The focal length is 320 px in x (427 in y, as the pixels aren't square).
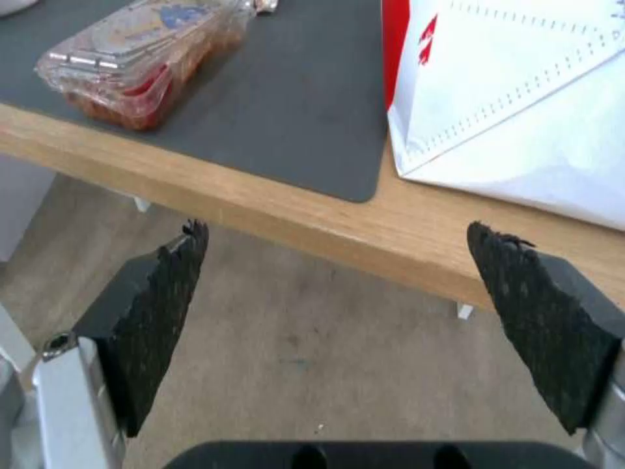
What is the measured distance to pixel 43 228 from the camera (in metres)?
1.233

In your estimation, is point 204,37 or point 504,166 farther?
point 204,37

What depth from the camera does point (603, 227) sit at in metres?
0.243

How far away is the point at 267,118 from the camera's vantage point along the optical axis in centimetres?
29.8

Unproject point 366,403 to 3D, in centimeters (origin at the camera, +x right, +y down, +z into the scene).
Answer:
(15.8, 38.0, 95.3)

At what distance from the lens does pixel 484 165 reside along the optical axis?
0.760ft

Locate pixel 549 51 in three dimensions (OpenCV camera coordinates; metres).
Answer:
(0.140, -0.083, 0.188)

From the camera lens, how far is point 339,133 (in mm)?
292

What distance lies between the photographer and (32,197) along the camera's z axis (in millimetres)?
1271

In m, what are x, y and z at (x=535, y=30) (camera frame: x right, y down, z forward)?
(0.131, -0.091, 0.186)

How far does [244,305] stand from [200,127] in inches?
34.08

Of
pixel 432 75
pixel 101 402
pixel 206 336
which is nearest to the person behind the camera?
pixel 101 402

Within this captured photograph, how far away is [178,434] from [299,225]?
2.730ft

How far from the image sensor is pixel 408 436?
0.908m

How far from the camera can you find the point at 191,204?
253 mm

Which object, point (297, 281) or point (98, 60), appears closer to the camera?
point (98, 60)

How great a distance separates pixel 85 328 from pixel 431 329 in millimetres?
1163

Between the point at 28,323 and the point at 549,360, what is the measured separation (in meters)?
1.378

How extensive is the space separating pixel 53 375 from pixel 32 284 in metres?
1.395

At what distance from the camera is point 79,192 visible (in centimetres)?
135.6

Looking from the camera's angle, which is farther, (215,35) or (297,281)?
(297,281)

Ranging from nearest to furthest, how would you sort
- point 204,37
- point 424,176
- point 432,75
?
point 432,75
point 424,176
point 204,37

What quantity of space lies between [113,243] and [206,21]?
113.3 cm
